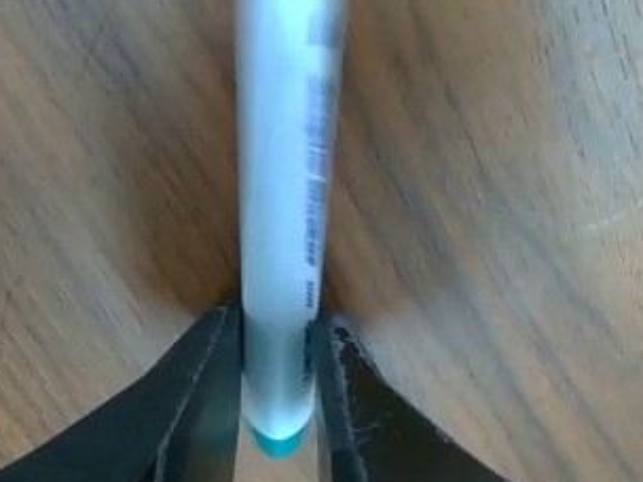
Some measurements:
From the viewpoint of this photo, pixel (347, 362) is 11.7 cm away.
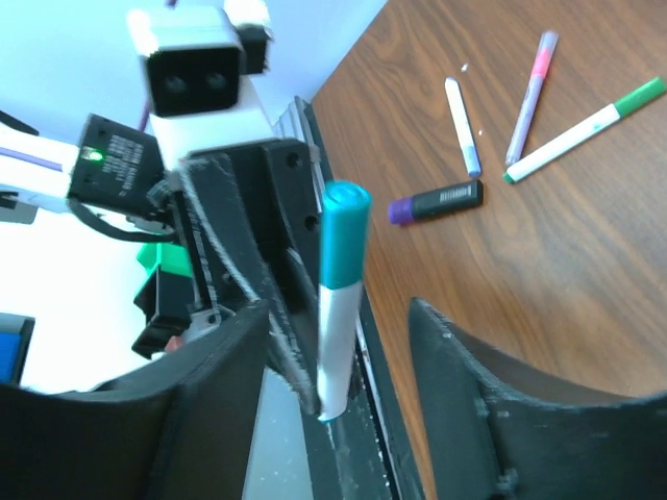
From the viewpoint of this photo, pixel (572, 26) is 34.6 cm away.
